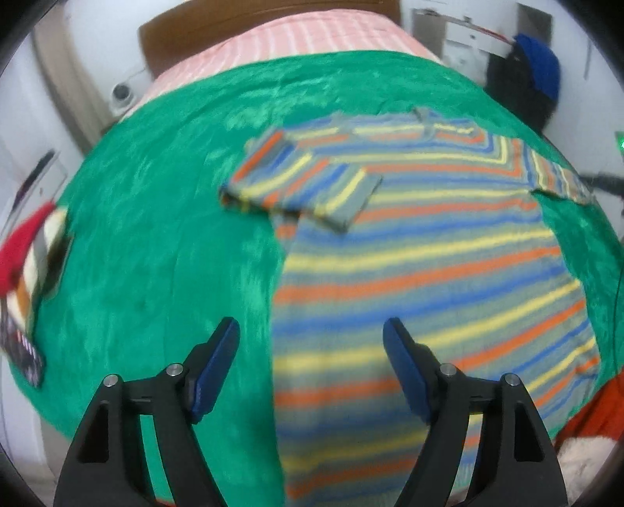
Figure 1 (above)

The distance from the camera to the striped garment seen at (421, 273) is 19.8 cm.
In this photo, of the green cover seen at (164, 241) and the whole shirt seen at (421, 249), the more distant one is the green cover.
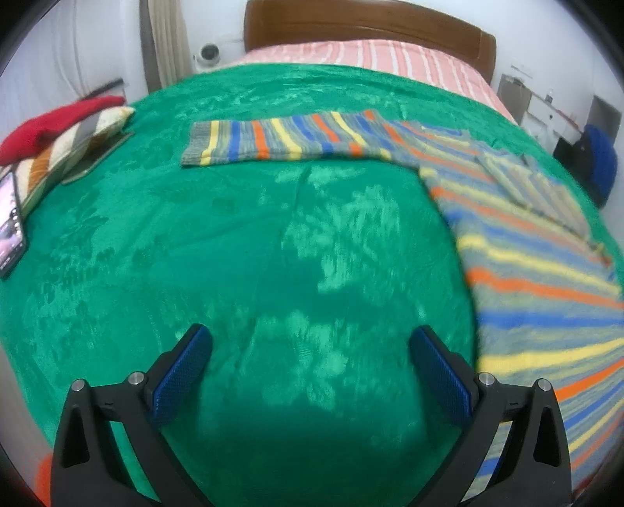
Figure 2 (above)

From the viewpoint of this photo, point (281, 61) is 93.3 cm away.
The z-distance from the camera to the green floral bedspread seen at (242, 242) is 14.0 cm.
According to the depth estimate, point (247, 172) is 18.9 cm from the camera.
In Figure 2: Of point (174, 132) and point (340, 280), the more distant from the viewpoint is point (174, 132).
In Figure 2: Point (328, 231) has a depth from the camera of 14.8 cm.
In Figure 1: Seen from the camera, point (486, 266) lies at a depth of 19.1 cm.
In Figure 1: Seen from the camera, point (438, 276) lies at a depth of 19.4 cm.
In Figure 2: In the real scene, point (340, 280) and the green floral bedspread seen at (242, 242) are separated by 6.2 cm, point to point.
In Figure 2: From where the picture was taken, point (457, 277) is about 13.0 cm away.
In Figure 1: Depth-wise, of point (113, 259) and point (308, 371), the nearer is point (308, 371).
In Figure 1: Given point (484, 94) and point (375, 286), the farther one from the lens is point (484, 94).
